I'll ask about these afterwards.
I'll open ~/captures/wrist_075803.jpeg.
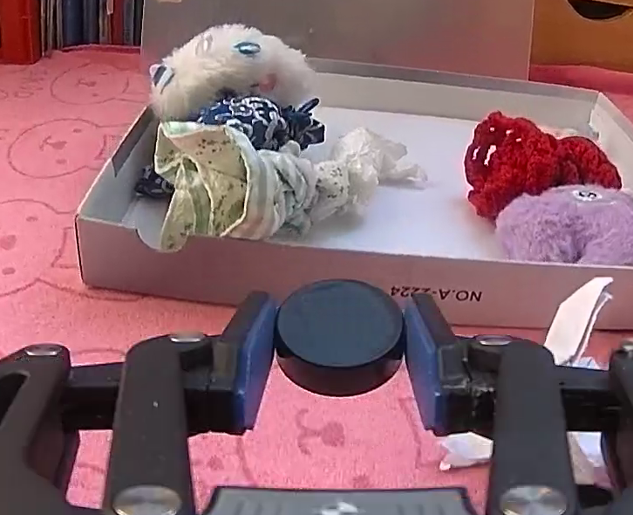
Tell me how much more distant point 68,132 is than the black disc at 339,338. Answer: 25.7cm
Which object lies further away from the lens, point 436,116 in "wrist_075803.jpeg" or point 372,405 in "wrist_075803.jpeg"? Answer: point 436,116 in "wrist_075803.jpeg"
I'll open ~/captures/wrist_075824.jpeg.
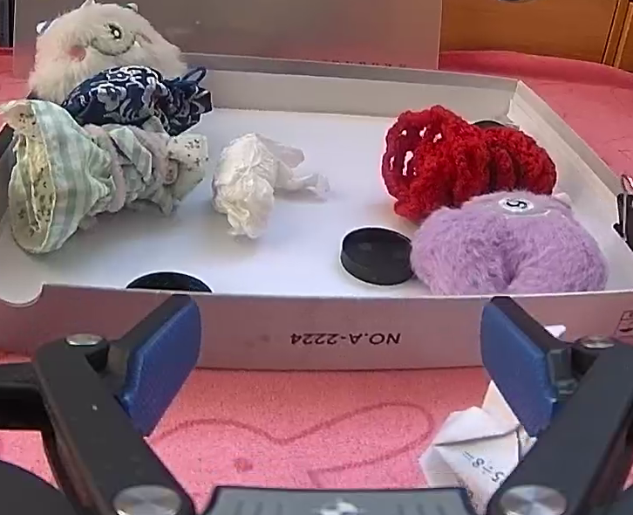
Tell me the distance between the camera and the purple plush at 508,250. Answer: 25.2cm
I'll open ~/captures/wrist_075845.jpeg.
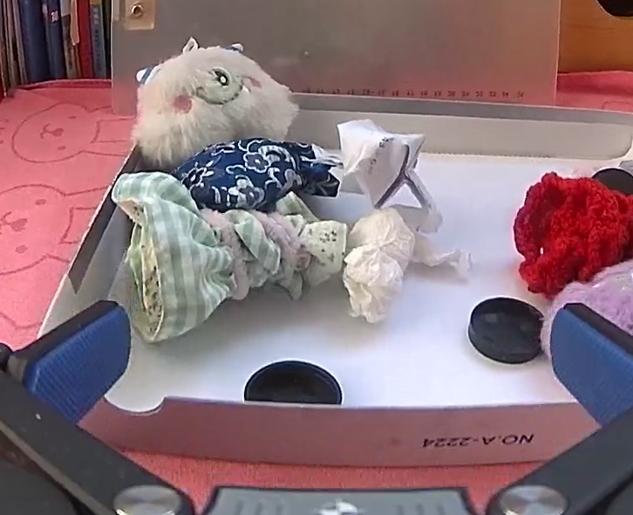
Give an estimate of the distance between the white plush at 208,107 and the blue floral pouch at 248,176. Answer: 7.0cm
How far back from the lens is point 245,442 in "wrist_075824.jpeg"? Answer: 20.1cm
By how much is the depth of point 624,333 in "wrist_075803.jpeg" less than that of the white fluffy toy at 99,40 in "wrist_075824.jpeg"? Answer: 4.9cm
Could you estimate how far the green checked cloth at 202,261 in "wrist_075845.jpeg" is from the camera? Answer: 22.3cm
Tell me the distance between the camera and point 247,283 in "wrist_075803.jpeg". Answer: 26.0cm
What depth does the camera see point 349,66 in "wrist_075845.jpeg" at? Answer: 43.3cm
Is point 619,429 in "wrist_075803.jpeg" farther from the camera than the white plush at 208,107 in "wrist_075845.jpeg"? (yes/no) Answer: no
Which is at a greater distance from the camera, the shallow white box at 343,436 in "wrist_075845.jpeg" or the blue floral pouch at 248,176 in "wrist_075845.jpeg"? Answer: the blue floral pouch
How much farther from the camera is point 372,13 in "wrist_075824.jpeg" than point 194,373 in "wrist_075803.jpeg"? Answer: 35.1cm
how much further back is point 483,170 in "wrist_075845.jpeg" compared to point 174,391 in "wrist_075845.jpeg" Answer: 13.5cm
